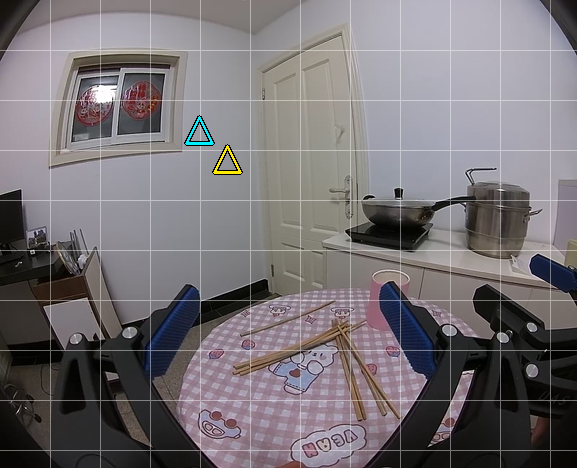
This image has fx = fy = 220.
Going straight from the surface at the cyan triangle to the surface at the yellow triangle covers 13.2 in.
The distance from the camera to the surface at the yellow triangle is 65.7 in.
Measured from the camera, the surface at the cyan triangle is 58.2 in away.
